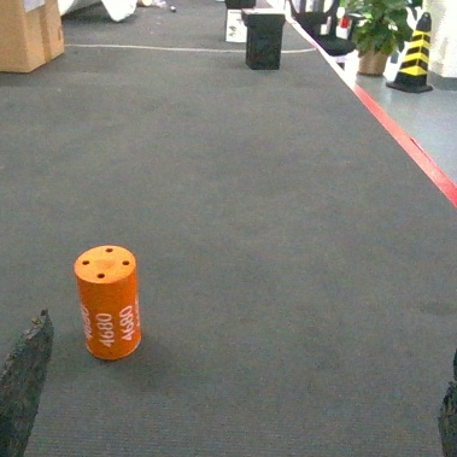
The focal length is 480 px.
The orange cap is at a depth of 35.0 cm.
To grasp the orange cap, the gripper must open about 4.2 cm.
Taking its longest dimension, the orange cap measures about 9.1 cm.
